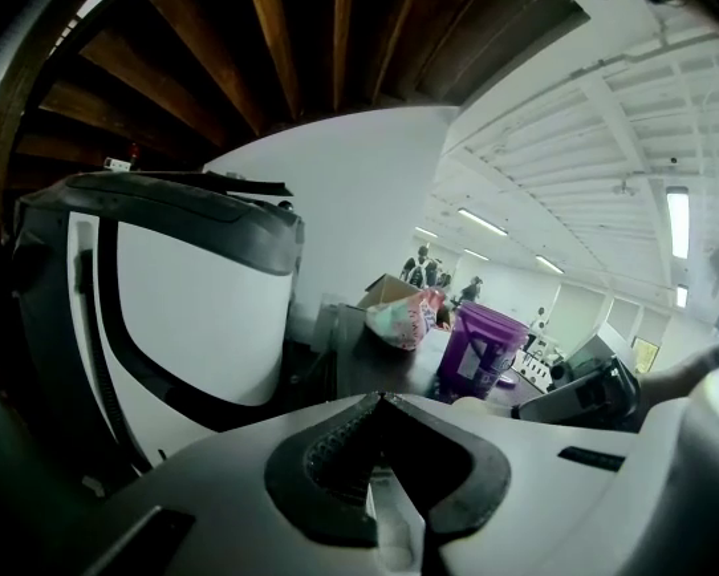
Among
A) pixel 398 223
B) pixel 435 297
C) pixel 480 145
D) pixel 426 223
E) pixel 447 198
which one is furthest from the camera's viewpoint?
pixel 426 223

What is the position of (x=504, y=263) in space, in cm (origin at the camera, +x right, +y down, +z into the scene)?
(407.6, -73.4, 483.0)

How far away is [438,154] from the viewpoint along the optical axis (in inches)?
57.26

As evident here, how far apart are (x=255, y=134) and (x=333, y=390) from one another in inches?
66.55

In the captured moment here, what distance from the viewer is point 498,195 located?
2.58 meters

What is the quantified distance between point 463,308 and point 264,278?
388 mm

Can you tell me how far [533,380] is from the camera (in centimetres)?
200.8

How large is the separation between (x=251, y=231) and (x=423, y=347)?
19.47 inches

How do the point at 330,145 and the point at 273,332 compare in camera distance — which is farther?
the point at 330,145

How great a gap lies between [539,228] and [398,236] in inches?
130.22

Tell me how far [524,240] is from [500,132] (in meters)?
3.37

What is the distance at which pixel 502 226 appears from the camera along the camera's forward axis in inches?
142.12

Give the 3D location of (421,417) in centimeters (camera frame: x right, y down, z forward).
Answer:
(2.6, 5.7, 7.6)

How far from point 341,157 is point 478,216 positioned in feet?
9.91

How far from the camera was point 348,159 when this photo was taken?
1352 mm

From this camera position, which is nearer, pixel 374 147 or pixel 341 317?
pixel 341 317

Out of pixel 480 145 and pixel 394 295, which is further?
pixel 480 145

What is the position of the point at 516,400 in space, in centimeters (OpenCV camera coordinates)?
(36.7, 26.5, 35.2)

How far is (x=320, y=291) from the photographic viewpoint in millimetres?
1594

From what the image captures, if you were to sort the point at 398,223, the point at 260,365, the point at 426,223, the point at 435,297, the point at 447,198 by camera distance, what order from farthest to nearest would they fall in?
the point at 426,223, the point at 447,198, the point at 398,223, the point at 435,297, the point at 260,365

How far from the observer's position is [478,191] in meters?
2.78

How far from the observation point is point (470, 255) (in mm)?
5227

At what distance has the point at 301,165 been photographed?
1.32m
